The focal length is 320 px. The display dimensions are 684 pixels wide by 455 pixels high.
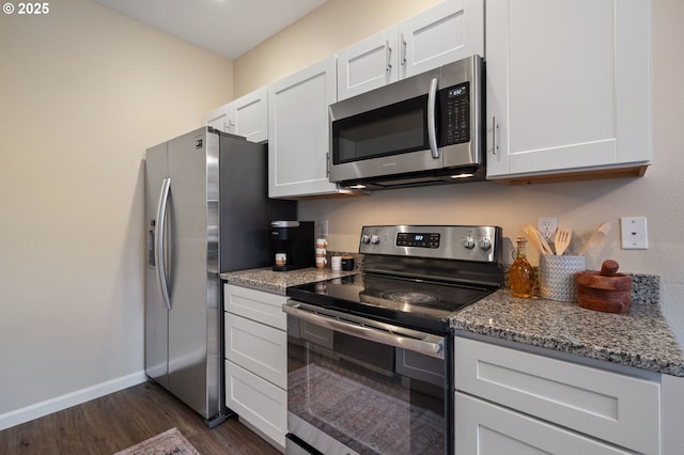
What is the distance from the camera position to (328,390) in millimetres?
1385

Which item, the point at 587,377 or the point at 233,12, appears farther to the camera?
the point at 233,12

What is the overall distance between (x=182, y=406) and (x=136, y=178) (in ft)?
5.53

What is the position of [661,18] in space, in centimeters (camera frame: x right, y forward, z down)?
(117, 118, -77)

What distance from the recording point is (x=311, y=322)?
54.9 inches

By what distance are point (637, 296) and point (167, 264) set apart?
2.45 meters

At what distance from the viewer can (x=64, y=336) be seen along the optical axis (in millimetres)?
2150

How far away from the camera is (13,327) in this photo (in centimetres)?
197

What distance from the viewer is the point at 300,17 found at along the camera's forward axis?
8.08 feet

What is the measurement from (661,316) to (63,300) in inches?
122

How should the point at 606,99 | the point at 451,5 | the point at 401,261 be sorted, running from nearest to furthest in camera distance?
the point at 606,99 → the point at 451,5 → the point at 401,261

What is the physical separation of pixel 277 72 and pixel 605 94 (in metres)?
2.32

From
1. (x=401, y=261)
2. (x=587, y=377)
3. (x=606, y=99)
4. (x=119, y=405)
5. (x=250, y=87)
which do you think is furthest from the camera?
(x=250, y=87)

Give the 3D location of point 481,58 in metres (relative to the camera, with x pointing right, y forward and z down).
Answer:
(0.56, 1.29, -0.68)

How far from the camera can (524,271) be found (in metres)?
1.31

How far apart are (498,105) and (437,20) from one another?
1.62ft

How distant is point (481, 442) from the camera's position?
97cm

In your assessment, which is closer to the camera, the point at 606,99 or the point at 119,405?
the point at 606,99

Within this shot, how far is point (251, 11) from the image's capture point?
2.38 meters

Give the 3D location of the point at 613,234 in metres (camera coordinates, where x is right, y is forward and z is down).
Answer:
(1.07, 1.26, 0.03)

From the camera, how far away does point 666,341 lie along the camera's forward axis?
826mm

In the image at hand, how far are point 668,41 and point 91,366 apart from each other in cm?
354
